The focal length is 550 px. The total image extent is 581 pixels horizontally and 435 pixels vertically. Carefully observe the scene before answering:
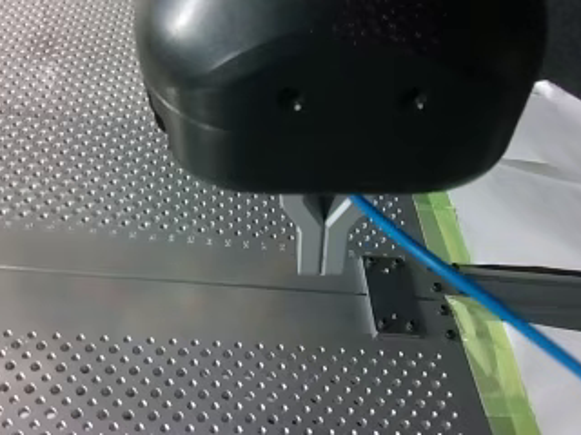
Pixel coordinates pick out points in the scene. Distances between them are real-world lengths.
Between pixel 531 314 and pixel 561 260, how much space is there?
111 mm

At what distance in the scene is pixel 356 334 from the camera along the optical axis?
54.7cm

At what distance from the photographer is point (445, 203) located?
2.335ft

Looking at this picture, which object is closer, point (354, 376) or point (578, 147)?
point (354, 376)

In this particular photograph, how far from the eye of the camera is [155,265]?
55.2cm

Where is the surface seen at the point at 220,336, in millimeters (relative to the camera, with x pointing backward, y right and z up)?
(-513, -66, -112)

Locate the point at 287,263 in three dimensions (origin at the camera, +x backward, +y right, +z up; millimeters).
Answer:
(-590, -3, -50)

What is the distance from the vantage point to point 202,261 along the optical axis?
56.8 centimetres

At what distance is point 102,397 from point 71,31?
1.855ft

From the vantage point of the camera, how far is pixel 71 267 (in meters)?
0.53

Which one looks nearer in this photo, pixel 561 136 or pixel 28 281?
pixel 28 281

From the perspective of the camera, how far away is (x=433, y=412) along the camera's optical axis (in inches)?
19.94

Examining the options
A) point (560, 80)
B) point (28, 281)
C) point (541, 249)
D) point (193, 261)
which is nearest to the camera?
point (28, 281)

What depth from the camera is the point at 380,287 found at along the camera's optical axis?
1.936 feet

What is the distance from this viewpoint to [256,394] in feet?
1.58

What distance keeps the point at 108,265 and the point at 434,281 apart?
35.0 cm

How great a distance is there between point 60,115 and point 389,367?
484mm
